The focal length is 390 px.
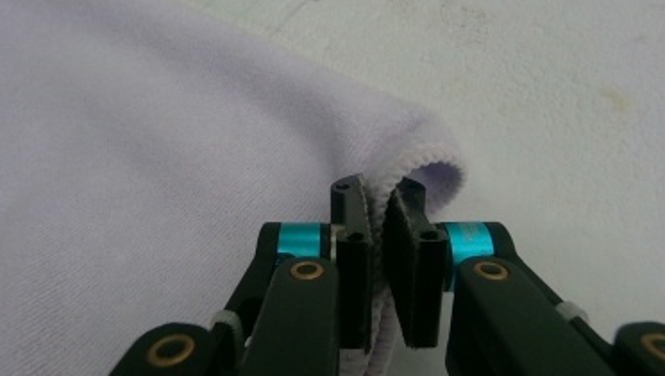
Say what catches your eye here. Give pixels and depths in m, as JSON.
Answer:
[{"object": "towel", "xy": [134, 142], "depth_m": 0.136}]

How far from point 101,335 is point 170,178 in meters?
0.05

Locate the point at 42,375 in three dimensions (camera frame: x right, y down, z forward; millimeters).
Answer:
(-75, 48, 98)

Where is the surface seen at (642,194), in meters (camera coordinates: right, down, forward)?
(0.090, 0.002, 0.112)

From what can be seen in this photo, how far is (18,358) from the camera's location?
0.328ft

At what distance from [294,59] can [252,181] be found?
0.148 feet

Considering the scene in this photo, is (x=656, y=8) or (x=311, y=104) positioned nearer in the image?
(x=311, y=104)

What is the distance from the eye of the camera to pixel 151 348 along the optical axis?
0.06 meters

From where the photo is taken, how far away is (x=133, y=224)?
12.0cm

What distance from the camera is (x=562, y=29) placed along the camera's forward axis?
148 millimetres

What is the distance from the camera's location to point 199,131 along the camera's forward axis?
12.8cm

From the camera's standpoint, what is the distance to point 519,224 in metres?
0.11

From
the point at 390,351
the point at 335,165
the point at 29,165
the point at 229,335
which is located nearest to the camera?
the point at 229,335

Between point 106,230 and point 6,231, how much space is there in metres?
0.03

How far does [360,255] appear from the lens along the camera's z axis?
7.5 centimetres

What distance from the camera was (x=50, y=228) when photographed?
121 mm

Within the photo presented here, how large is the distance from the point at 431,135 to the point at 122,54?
13.5cm

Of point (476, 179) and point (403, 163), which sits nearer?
point (403, 163)
